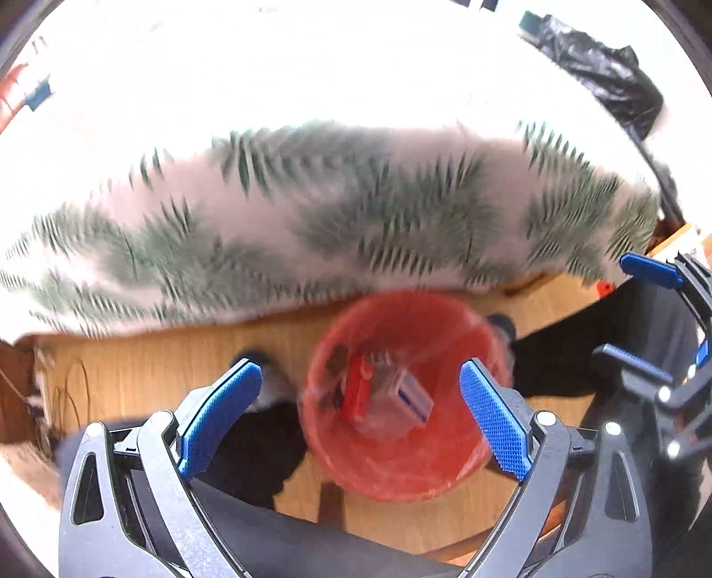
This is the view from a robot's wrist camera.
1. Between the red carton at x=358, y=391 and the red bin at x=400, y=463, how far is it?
0.175 meters or so.
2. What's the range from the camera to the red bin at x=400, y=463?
I'd estimate 0.376 meters.
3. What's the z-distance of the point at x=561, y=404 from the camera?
The depth is 0.609 meters.
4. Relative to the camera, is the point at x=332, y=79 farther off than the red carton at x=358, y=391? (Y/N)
N.
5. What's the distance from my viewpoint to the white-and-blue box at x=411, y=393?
Roughly 0.513 meters.
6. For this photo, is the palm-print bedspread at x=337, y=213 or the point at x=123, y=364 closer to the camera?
The closer one is the palm-print bedspread at x=337, y=213.
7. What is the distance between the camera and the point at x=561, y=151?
It's roughly 0.160 meters from the lens.
